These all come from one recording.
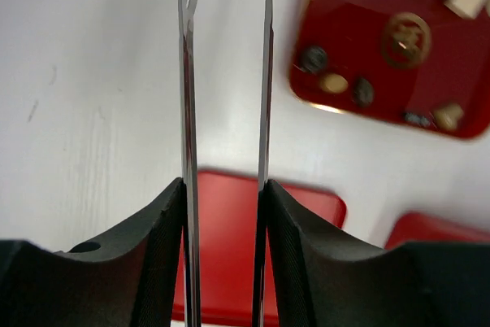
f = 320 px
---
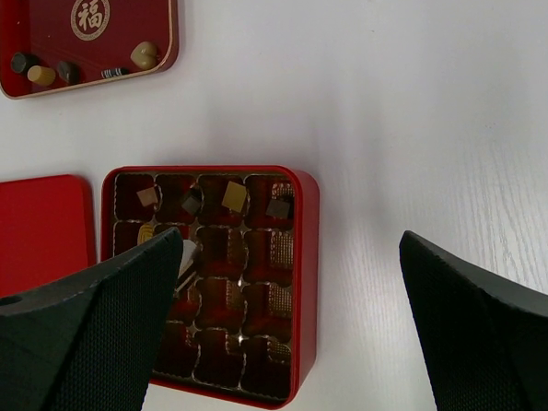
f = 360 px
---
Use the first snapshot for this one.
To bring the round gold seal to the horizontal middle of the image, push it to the left.
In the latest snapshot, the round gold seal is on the left.
